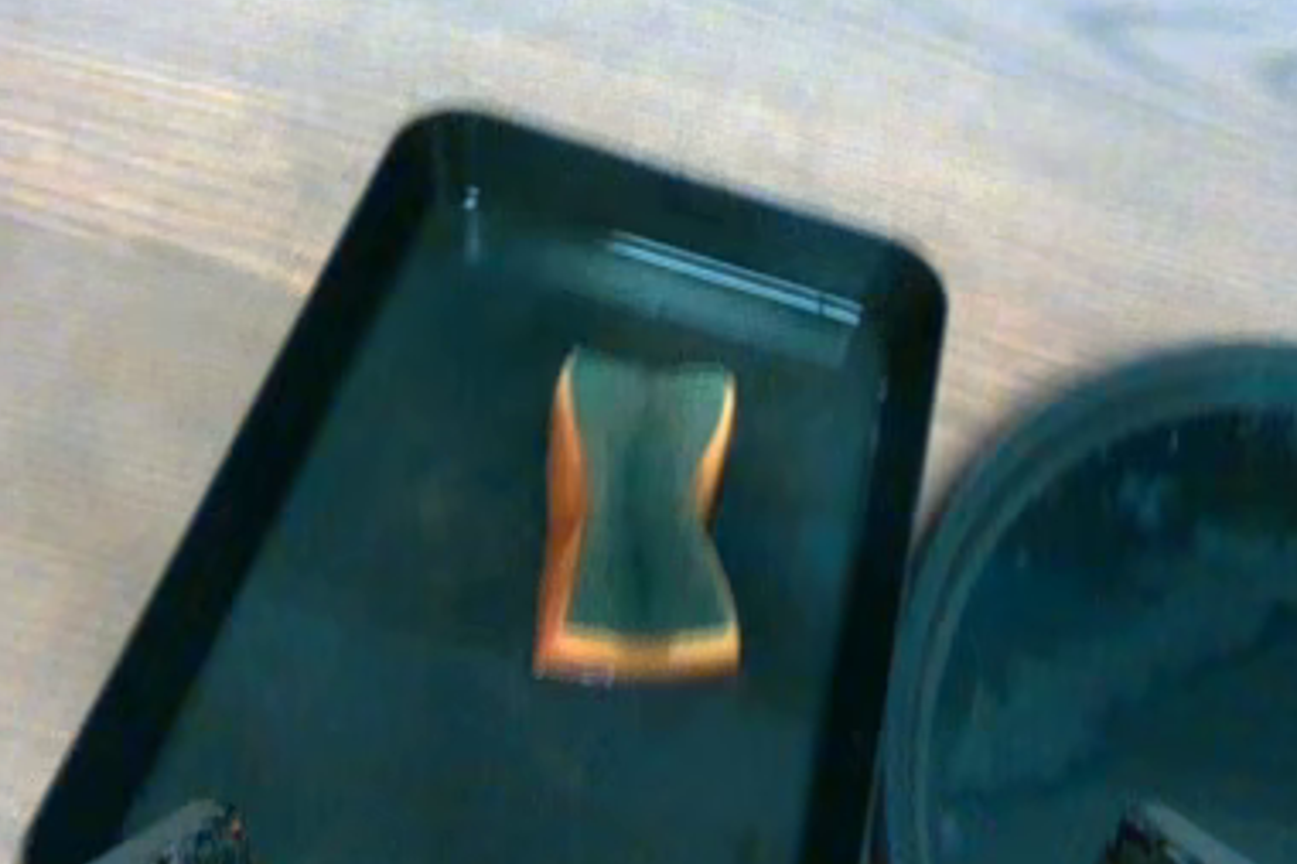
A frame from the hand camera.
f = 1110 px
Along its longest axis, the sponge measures 10 cm.
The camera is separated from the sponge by 32 cm.
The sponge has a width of 5 cm.
